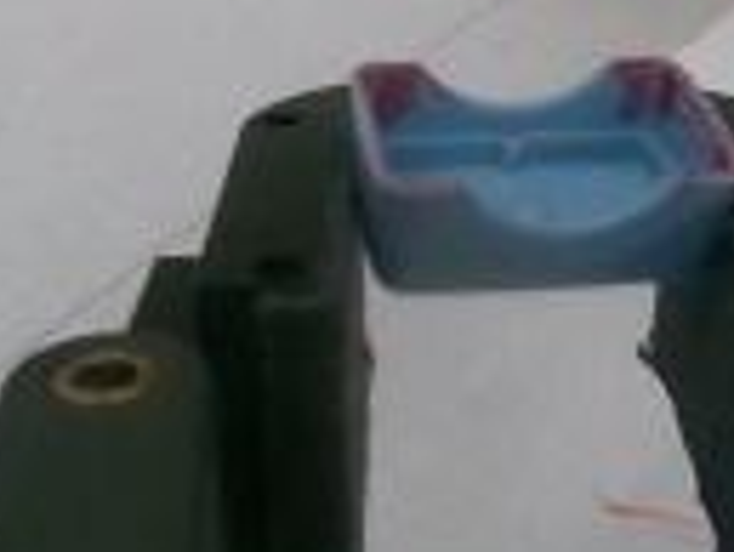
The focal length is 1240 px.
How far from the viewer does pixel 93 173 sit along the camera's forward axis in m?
0.202

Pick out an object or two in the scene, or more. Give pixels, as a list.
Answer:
- blue cap (543,179)

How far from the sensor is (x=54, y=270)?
7.49 inches

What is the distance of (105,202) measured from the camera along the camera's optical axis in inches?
7.78

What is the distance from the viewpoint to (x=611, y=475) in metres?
0.162

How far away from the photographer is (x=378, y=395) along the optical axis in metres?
0.172

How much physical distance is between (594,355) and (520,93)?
5.3 cm

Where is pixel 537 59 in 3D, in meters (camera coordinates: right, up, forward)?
(0.029, 0.037, 0.211)

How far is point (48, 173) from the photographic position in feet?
0.664

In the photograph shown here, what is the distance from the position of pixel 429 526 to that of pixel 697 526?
35mm

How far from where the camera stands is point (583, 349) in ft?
0.572

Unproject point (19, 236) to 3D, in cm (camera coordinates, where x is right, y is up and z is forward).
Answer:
(-5.3, 0.6, 19.5)

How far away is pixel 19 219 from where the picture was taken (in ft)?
0.645
